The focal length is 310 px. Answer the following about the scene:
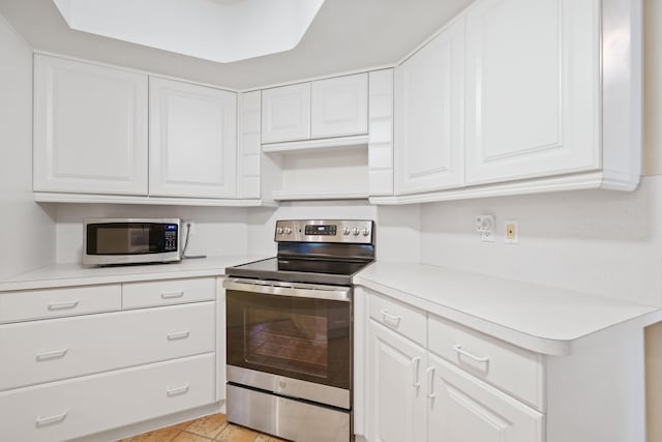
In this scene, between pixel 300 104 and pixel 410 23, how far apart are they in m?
0.82

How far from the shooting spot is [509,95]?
1.10 m

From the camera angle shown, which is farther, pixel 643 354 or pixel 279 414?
pixel 279 414

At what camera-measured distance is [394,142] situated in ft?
5.93

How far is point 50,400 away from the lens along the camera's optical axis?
146 cm

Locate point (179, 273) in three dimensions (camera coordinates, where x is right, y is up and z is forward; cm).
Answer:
(-83, -29, 173)

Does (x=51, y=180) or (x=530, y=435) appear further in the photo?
(x=51, y=180)

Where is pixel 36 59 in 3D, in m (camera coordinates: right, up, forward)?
(-1.55, 0.85, 1.65)

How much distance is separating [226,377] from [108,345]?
0.62 metres

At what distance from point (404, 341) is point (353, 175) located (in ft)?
4.12

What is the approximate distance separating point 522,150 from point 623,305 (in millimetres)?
545

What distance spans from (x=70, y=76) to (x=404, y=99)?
183 cm

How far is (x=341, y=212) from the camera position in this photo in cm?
218

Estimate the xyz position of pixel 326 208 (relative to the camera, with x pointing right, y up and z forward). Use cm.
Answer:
(-3, 9, 222)

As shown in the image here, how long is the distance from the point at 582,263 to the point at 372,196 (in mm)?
1047

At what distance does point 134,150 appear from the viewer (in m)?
1.88

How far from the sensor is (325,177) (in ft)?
7.41

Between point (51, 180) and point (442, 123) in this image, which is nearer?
point (442, 123)

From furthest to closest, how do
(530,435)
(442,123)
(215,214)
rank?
(215,214) → (442,123) → (530,435)

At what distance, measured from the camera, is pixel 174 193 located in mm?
1987

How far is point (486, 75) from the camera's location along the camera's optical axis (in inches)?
46.9

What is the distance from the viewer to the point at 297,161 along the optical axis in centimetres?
234

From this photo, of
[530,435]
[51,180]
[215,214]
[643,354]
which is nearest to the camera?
[530,435]
